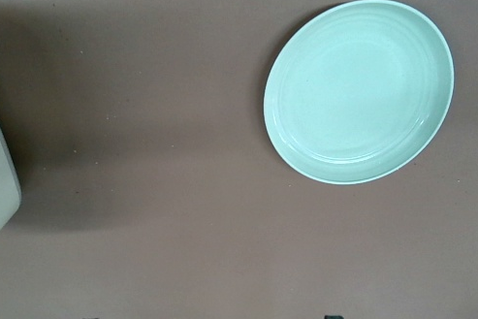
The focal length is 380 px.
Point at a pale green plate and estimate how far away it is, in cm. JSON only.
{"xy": [359, 87], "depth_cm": 40.2}
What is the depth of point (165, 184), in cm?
46.6
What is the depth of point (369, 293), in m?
0.574
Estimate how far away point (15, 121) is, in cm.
41.8
